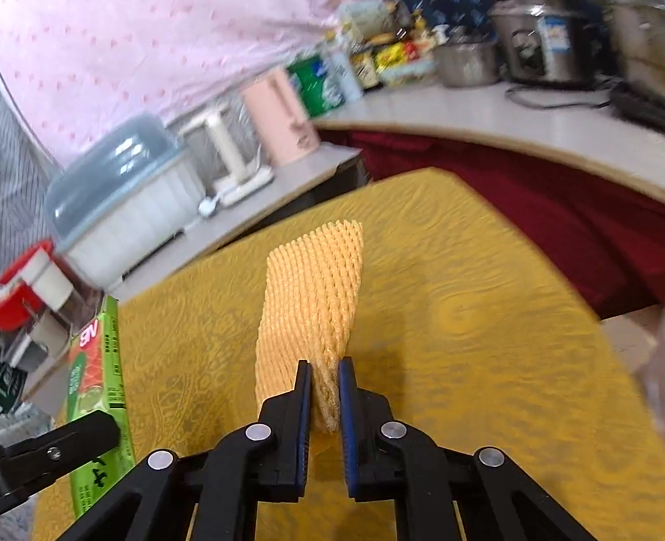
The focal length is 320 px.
Q: How much depth separates the spot at pixel (341, 238) from the spot at pixel (246, 158)?
A: 0.612 metres
Q: What distance separates the spot at pixel (453, 277) from the camera?
A: 0.262 metres
Q: Report the point-to-point distance between the spot at pixel (453, 277) and the spot at pixel (341, 238).
A: 0.137 metres
